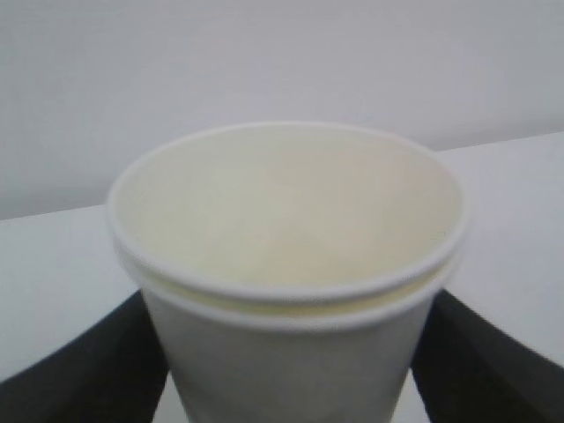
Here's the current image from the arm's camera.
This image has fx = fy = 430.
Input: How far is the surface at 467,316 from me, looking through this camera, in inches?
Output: 3.7 inches
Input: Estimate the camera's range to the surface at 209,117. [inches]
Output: 11.0 inches
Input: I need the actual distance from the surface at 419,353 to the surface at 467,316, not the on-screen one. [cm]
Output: 2.0 centimeters
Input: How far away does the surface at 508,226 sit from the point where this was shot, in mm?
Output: 237 millimeters
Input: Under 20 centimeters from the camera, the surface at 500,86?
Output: no
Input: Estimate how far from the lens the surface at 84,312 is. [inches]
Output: 7.2 inches
